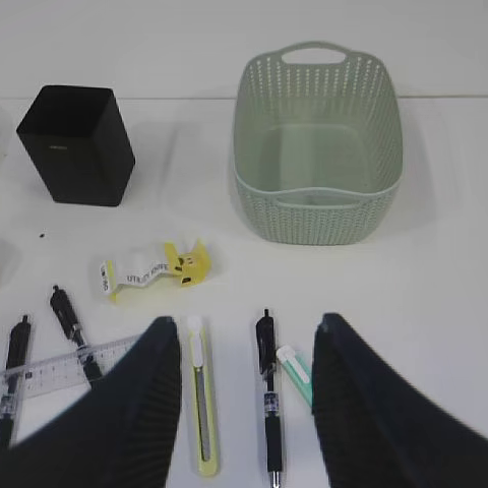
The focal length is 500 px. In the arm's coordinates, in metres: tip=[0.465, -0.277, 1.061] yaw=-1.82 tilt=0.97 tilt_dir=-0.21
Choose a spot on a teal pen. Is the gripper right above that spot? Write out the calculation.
Teal pen: at (290, 360)
Where the gripper would land: (258, 462)
Error right in the picture ≈ 0.028 m
Error up in the picture ≈ 0.073 m
Picture right, in the arm's axes = (cos(yaw), sin(yaw)) = (cos(-1.82), sin(-1.82)) = (-0.247, -0.969)
Picture up, in the arm's axes = (-sin(yaw), cos(yaw)) = (0.969, -0.247)
Move = error right × picture right + error up × picture up = 0.028 × (-0.247, -0.969) + 0.073 × (0.969, -0.247) = (0.064, -0.045) m
Target = tip + move = (0.465, -0.277) + (0.064, -0.045) = (0.529, -0.322) m
Distance to move = √(0.064² + (-0.045)²) = 0.078 m
Lined up (within 0.02 m)? 0.078 ≥ 0.02, so no
